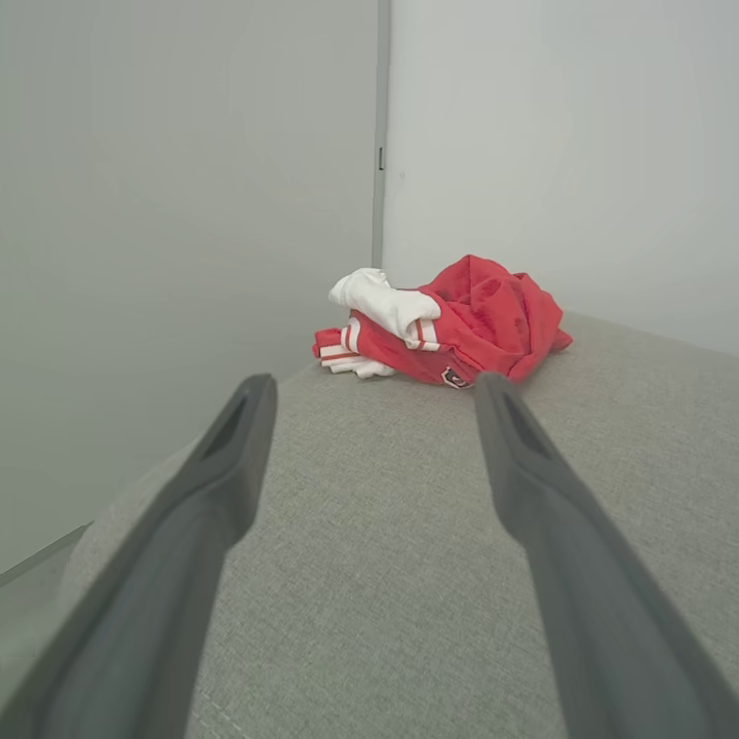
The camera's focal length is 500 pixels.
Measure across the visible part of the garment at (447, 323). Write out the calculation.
Real span ~ 21.7 cm
Opposite edges: (316, 341), (560, 309)
Span in pixels = sqrt((560 - 316)**2 + (341 - 309)**2) = 246 px
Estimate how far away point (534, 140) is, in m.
0.730
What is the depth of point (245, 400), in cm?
9.6
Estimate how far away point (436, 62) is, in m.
0.768
